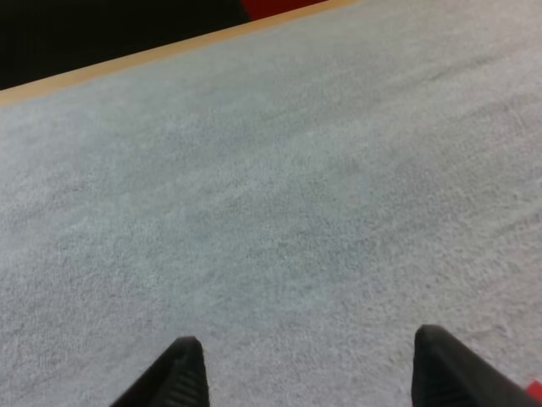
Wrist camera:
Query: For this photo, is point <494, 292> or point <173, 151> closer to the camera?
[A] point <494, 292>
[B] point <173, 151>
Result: A
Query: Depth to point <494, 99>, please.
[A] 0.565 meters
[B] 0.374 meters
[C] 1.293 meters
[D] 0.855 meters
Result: A
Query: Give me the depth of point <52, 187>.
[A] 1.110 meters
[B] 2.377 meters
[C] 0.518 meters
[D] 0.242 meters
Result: C
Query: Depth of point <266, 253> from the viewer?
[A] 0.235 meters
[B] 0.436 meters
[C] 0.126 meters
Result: B
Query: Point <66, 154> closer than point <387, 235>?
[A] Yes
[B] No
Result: B
